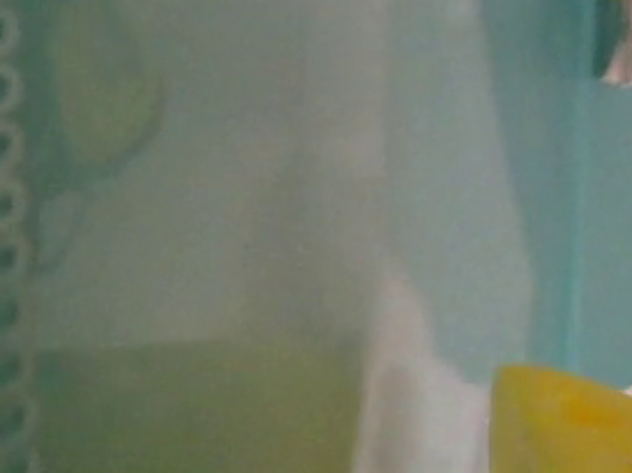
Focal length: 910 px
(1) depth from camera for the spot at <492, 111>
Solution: Approx. 0.230 m
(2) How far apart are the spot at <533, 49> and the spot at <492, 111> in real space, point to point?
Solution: Approx. 0.024 m
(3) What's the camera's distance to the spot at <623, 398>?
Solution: Approx. 0.083 m
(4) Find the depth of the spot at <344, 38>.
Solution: Approx. 0.186 m
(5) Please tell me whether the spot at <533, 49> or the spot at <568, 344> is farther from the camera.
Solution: The spot at <568, 344>
